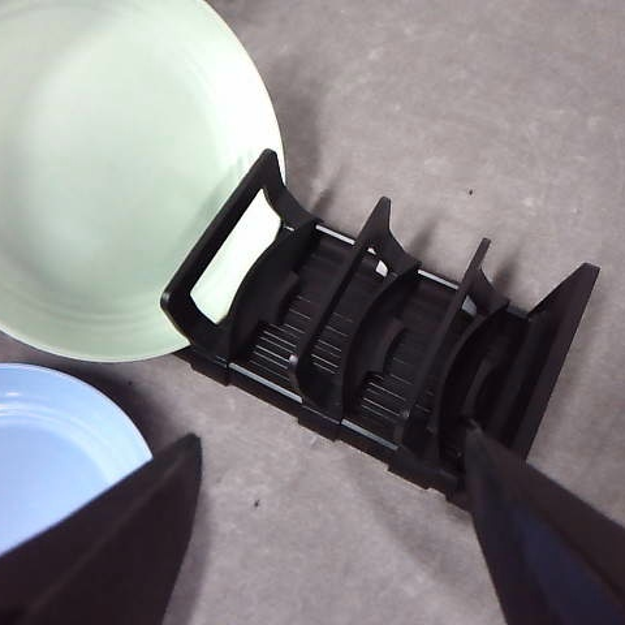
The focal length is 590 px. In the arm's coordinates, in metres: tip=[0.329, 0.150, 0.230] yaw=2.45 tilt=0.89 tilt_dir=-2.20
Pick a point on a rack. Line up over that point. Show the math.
Rack: at (386, 353)
Going straight down, the gripper lands at: (356, 565)
Offset right in the image ~ 0.019 m
Offset up in the image ~ 0.107 m
Image right, in the arm's axes = (cos(yaw), sin(yaw)) = (cos(2.45), sin(2.45)) = (-0.770, 0.638)
Image up, in the arm's axes = (-sin(yaw), cos(yaw)) = (-0.638, -0.770)
Move = offset right * image right + offset up * image up = 0.019 * (-0.770, 0.638) + 0.107 * (-0.638, -0.770) = (-0.083, -0.070) m
New position = tip + move = (0.329, 0.150) + (-0.083, -0.070) = (0.246, 0.080) m
Distance to move = sqrt((-0.083)**2 + (-0.070)**2) = 0.109 m
Lined up to begin with (within 0.02 m)? 0.109 >= 0.02, so no
